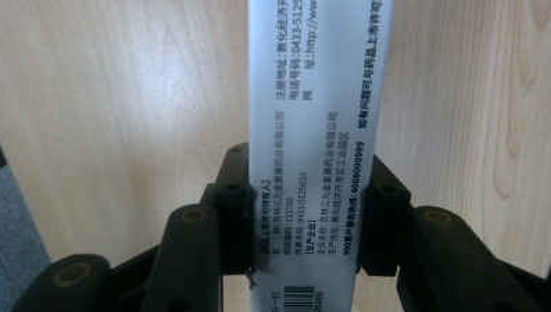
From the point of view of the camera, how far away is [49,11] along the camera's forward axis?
6.61 inches

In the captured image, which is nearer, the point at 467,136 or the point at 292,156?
the point at 292,156

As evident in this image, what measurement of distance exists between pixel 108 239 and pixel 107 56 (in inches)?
5.35

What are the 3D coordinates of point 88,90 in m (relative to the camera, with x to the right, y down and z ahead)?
(-0.118, -0.041, 0.186)

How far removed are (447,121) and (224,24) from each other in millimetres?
159

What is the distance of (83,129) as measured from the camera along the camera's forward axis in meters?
0.195

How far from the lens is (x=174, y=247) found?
0.060m

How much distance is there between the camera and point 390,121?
0.203 metres

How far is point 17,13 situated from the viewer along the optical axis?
0.549 ft

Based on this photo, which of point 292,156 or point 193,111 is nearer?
point 292,156

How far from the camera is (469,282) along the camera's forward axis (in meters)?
0.053

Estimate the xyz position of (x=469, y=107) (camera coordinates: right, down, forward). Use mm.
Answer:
(129, -32, 202)

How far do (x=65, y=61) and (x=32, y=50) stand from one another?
19 millimetres

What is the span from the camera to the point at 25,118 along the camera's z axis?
190 millimetres

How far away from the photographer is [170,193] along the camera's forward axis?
215 mm

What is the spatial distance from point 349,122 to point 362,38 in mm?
19

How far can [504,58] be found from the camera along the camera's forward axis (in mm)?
192

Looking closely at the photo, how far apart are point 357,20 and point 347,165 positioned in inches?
1.32

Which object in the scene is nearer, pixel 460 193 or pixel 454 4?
pixel 454 4

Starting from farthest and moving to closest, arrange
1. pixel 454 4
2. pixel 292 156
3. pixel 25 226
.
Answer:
pixel 25 226
pixel 454 4
pixel 292 156

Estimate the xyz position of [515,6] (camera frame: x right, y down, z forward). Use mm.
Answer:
(142, -89, 181)

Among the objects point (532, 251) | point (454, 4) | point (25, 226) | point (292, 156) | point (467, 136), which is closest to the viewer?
point (292, 156)

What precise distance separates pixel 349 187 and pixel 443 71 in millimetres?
157
